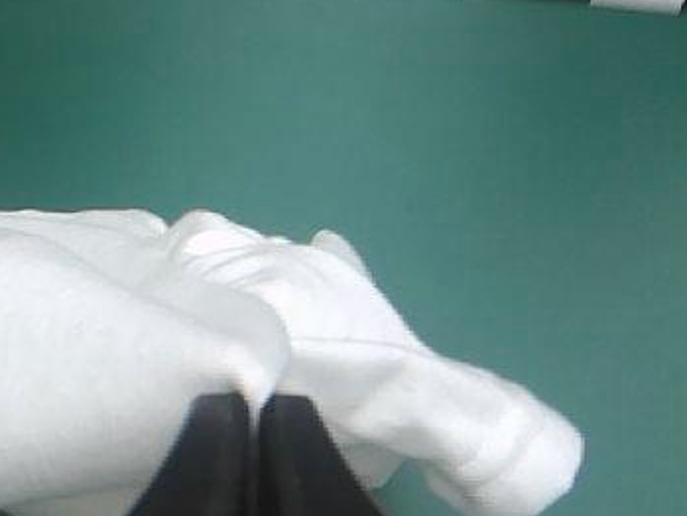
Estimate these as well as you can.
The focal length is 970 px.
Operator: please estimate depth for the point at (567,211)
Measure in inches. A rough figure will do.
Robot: Around 18 in
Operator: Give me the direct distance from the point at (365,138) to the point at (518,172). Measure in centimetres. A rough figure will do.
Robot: Around 7 cm
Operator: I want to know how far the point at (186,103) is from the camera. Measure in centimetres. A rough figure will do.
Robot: Around 47 cm
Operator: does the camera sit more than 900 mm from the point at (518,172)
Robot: Nope
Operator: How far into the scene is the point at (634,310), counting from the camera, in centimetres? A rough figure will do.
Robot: Around 44 cm
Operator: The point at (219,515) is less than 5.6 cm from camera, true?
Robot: Nope
